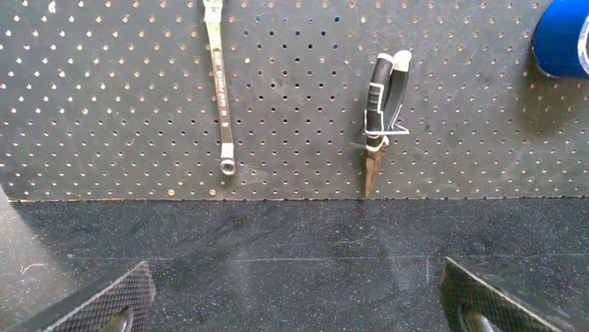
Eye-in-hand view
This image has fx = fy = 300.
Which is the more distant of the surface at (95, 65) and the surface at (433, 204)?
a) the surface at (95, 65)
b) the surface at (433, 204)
b) the surface at (433, 204)
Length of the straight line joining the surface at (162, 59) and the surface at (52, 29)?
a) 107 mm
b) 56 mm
a) 107 mm
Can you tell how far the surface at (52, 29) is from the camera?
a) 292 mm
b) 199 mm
a) 292 mm
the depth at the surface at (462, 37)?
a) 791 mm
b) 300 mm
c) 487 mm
b) 300 mm
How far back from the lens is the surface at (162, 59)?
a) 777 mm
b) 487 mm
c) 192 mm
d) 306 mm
d) 306 mm
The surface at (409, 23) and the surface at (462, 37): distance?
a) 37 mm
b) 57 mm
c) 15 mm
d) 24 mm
b) 57 mm
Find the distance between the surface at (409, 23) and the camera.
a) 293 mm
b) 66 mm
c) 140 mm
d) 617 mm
a) 293 mm
